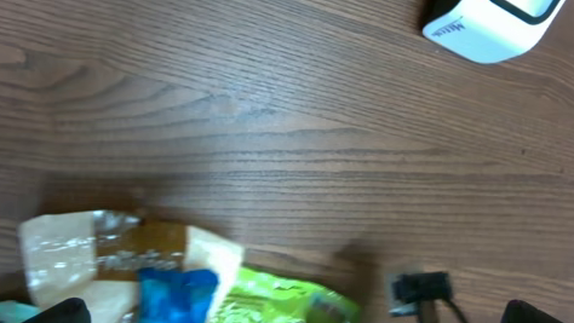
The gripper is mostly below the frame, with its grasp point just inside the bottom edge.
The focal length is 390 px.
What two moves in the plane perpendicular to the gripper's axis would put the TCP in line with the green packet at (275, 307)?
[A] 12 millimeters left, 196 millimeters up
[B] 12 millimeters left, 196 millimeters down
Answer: B
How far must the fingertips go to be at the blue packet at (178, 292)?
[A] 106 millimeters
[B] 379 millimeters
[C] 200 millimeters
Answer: C
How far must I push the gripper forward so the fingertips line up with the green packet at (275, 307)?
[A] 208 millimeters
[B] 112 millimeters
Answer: A
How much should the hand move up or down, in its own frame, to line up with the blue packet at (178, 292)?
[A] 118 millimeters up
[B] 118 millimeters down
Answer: B
